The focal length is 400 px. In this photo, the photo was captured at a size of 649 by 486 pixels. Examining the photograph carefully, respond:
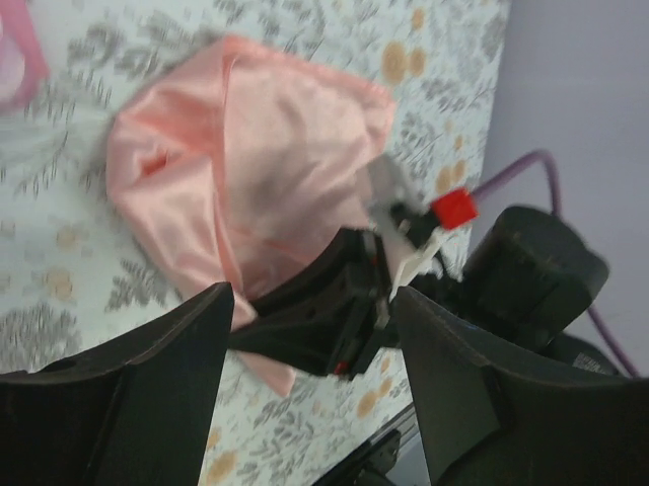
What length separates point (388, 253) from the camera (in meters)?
0.232

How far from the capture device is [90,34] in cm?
20.2

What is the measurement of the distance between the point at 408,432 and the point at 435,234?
529 millimetres

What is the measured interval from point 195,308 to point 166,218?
142mm

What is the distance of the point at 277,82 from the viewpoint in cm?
28.5

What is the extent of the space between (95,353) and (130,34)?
199mm

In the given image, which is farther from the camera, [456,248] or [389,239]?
[456,248]

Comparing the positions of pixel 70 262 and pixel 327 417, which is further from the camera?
pixel 327 417

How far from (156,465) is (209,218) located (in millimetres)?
191

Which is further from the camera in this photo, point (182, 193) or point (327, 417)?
point (327, 417)

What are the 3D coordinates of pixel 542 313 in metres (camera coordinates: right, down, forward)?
(0.136, 0.040, 0.238)

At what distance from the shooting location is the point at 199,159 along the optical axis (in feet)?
0.811

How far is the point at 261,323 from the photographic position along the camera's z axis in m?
0.277

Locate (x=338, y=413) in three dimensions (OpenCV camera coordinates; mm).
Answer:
(26, 199, 472)

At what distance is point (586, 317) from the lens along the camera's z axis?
0.554 metres

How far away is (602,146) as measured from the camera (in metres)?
0.510

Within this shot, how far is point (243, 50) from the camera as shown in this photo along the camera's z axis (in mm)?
254

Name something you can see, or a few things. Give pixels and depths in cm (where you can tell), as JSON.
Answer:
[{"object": "purple cable", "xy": [521, 165]}, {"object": "napkin", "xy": [265, 152], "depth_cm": 29.8}]
